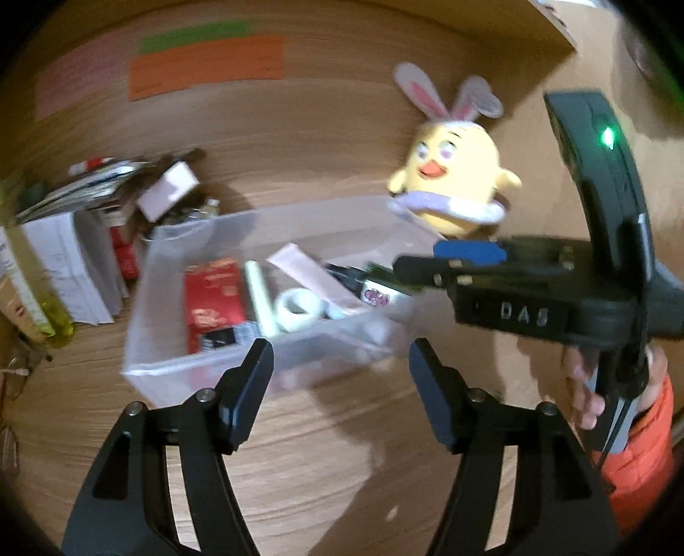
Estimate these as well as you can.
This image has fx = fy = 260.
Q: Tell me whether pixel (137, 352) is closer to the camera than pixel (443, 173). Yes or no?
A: Yes.
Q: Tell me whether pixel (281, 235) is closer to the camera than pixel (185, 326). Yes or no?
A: No.
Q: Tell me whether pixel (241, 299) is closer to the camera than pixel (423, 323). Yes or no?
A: No.
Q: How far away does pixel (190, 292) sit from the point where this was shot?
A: About 0.216 meters.
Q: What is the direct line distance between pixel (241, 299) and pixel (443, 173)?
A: About 0.289 meters.
